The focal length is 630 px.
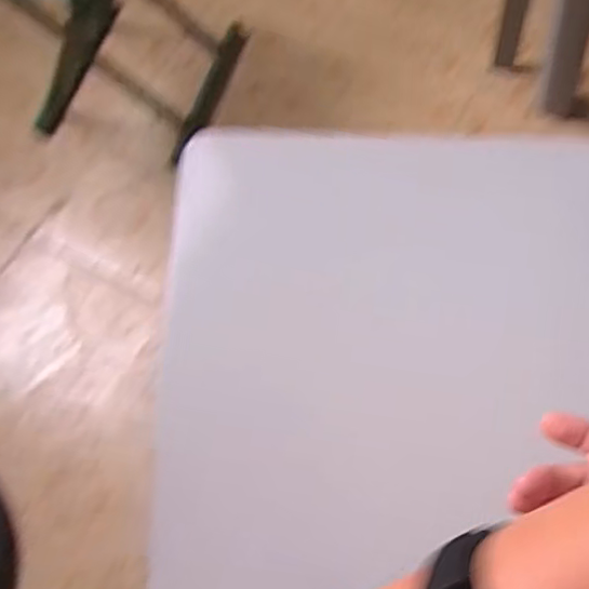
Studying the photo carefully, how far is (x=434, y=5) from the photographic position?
1.181 meters

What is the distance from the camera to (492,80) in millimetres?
1069

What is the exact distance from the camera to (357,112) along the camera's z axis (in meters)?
1.121

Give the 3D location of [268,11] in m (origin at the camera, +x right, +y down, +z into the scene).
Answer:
(-0.016, -0.473, 1.239)

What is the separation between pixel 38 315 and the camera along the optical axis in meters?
1.087

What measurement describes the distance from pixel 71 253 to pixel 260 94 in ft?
1.299

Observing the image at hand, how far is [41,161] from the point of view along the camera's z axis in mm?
1226

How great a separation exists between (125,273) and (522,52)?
71.2 cm

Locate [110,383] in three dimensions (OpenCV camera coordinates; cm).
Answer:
(-24.8, 14.1, 100.7)

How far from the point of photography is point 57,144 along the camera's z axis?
1.223 m

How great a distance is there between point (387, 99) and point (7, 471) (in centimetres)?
80.8

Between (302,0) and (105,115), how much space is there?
0.394 m

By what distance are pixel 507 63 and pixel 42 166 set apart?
77.9 centimetres

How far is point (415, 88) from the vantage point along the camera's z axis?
3.652 feet

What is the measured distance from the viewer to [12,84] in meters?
1.318

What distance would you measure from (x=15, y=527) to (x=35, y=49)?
0.825 metres

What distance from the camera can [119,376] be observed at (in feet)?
3.304

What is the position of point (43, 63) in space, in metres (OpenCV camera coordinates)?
(-0.393, -0.374, 1.319)
